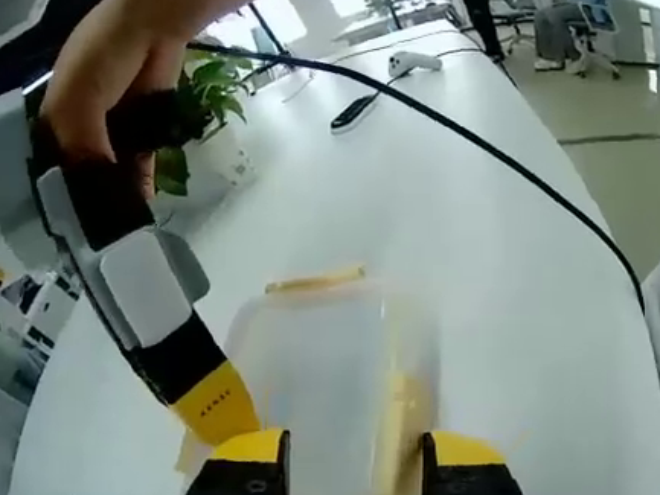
Q1. I need to know: is the spot at pixel [596, 343] nearer the camera than the spot at pixel [363, 29] is?
1. No
2. Yes
A1. 2. Yes

Q2. which one closer to camera, the spot at pixel [604, 408] or the spot at pixel [357, 92]?
1. the spot at pixel [604, 408]
2. the spot at pixel [357, 92]
A2. 1. the spot at pixel [604, 408]

Q3. Would you say the spot at pixel [403, 162] sits under 29 centimetres away from the camera?
1. No
2. Yes
A3. 1. No

Q4. Need to know the nearer one: the spot at pixel [215, 224] or the spot at pixel [121, 335].
1. the spot at pixel [121, 335]
2. the spot at pixel [215, 224]
A4. 1. the spot at pixel [121, 335]

Q5. What distance separates the spot at pixel [403, 162] from the spot at pixel [121, 335]?
1. 35.2 centimetres
2. 12.4 centimetres
3. 7.4 centimetres
4. 20.9 centimetres
A5. 1. 35.2 centimetres

Q6. What is the Euclidean distance between the spot at pixel [215, 224] and the spot at pixel [357, 92]?
1. 44.8 centimetres
2. 20.7 centimetres
A6. 1. 44.8 centimetres

Q7. Judging from the image, how far is the spot at pixel [596, 343] from the spot at pixel [363, 29]?
1. 263.4 centimetres
2. 392.8 centimetres
A7. 2. 392.8 centimetres

